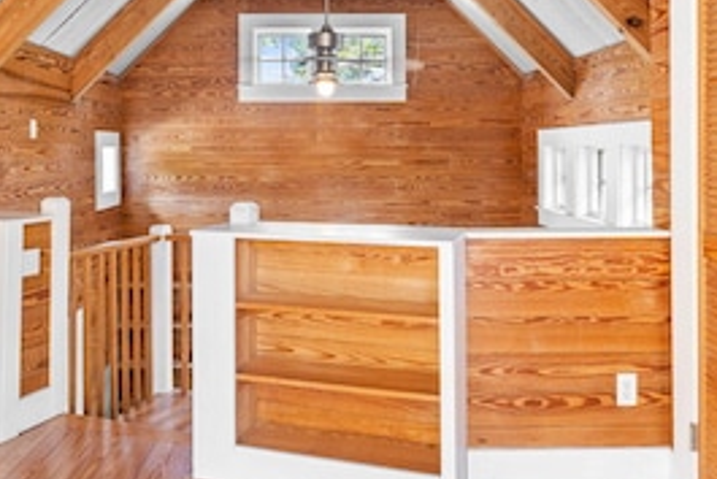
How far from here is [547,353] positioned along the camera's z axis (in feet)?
10.5

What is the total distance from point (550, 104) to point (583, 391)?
408 cm

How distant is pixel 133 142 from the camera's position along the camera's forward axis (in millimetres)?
7589

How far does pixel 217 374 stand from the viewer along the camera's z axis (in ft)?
10.8

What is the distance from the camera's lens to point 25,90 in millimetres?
5415

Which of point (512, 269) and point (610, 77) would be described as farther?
point (610, 77)

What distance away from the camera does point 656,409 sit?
10.6ft

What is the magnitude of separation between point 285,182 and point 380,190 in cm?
88

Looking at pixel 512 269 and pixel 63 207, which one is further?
pixel 63 207

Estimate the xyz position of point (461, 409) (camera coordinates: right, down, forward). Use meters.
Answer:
(0.36, 0.59, 3.06)

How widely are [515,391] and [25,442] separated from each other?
7.11ft

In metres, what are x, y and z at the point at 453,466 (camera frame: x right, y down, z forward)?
(0.32, 0.77, 2.99)

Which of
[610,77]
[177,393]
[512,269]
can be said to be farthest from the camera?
[177,393]

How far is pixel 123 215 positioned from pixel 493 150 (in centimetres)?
349

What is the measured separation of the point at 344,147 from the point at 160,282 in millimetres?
2092

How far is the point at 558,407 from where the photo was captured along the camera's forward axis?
3228 millimetres

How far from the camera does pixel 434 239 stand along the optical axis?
2943mm

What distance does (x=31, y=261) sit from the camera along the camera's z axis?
3.91m

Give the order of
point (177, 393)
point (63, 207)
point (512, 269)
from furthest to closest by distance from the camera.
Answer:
1. point (177, 393)
2. point (63, 207)
3. point (512, 269)

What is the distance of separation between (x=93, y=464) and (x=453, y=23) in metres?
5.35

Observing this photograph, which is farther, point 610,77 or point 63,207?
point 610,77

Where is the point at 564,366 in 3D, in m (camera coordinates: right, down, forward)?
(0.76, 0.46, 3.21)

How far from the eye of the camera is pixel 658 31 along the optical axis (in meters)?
3.09
